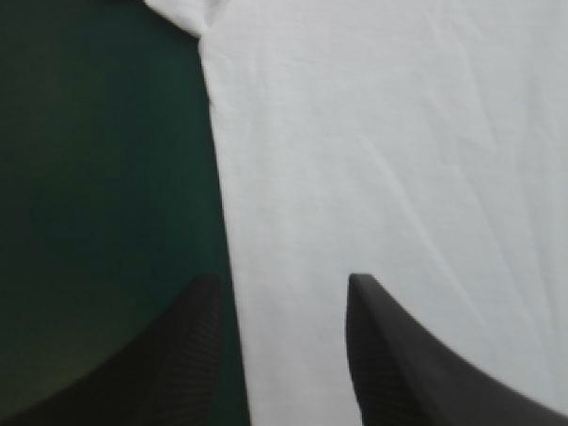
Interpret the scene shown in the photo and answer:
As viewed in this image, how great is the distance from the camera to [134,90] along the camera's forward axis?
9.04 inches

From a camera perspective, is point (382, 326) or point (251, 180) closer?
point (382, 326)

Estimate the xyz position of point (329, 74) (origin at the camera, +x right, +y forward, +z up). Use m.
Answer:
(0.023, 0.231, 0.070)

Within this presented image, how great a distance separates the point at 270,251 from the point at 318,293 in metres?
0.029

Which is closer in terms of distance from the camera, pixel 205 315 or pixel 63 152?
pixel 205 315

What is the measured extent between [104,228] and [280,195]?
83 millimetres

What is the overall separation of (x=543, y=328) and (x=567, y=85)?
0.118m

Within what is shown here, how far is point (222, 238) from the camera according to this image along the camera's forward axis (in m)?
0.216

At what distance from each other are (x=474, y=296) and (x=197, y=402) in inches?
5.98

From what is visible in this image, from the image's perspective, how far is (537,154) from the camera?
219mm

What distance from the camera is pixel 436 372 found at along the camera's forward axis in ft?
0.249

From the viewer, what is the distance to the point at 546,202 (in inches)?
8.40

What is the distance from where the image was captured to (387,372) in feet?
0.277

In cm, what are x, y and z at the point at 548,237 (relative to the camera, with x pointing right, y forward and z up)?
(11.8, 21.2, -1.1)

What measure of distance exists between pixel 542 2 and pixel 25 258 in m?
0.284

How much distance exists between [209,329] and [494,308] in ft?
0.500

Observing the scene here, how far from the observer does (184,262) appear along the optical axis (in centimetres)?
21.3

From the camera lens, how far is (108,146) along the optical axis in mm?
224

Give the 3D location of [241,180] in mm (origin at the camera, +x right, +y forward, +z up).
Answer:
(-20, 219, 16)

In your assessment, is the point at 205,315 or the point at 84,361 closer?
the point at 205,315

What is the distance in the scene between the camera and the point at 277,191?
0.218 meters
